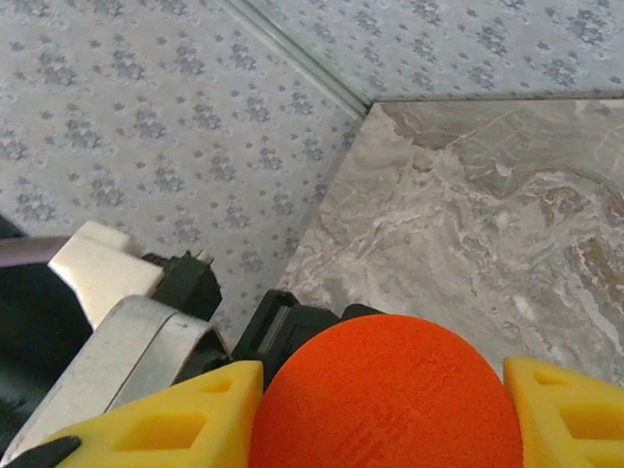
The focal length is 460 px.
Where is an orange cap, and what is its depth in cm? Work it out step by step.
Location: (385, 404)
Edges: (260, 403), (512, 403)
Size in the image = 512 - 260 = 252 px
True size ≈ 4.1 cm
Depth = focal length · true size / size in the image = 460 · 4.1 / 252 = 7.5 cm
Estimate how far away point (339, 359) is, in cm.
8.1
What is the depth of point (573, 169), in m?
0.505
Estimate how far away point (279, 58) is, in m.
0.792
